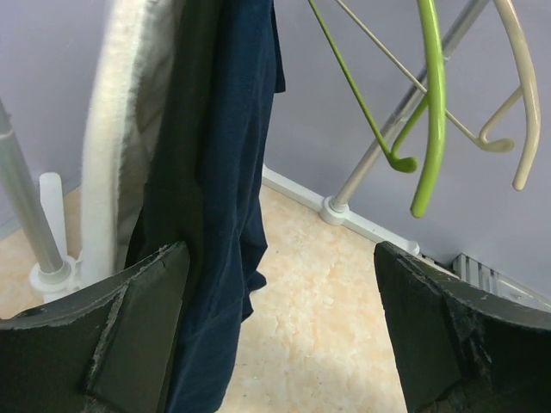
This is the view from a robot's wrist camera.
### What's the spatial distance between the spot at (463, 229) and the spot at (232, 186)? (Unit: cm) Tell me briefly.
Roughly 67.3 centimeters in a straight line.

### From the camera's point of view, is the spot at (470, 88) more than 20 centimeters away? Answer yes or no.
Yes

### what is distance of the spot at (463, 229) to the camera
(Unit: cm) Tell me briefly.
69.1 centimeters or so.

